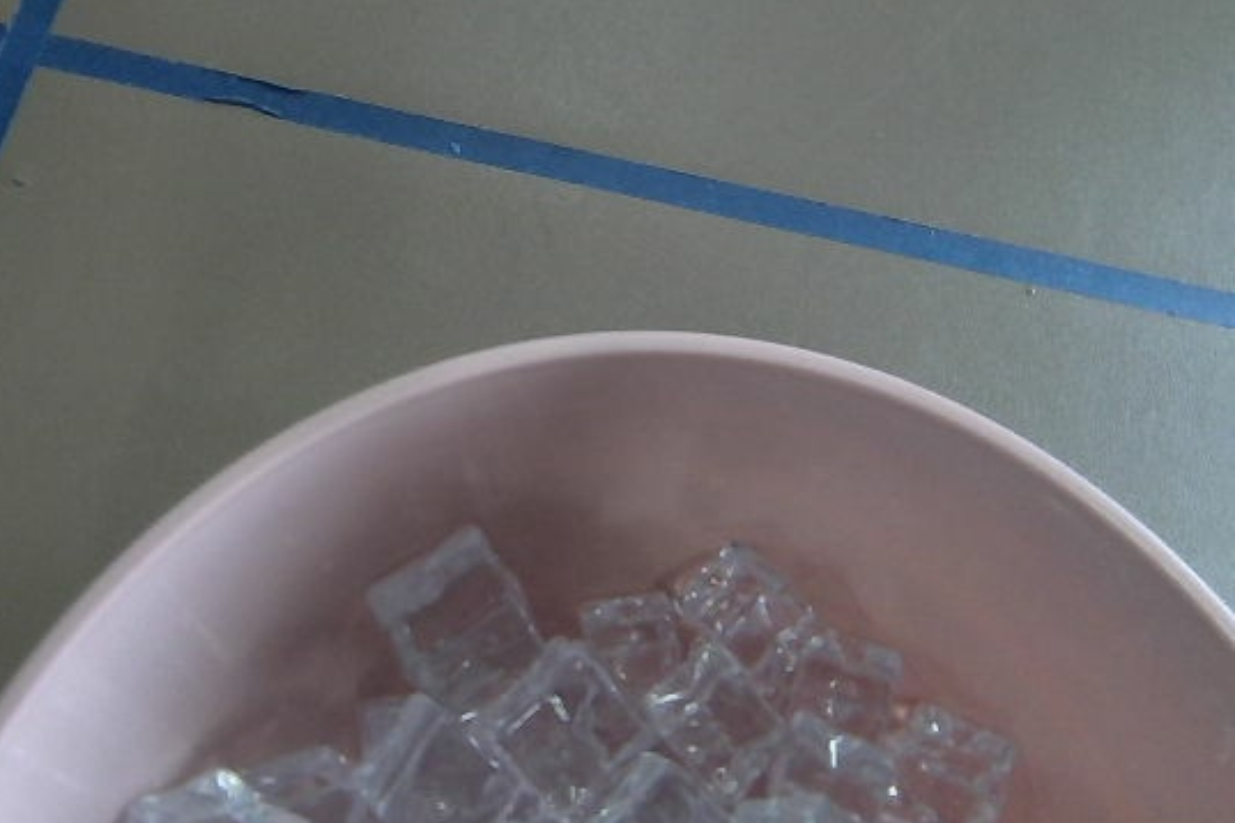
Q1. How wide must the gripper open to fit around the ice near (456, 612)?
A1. about 1.0 inches

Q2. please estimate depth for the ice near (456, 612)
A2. about 7.8 inches

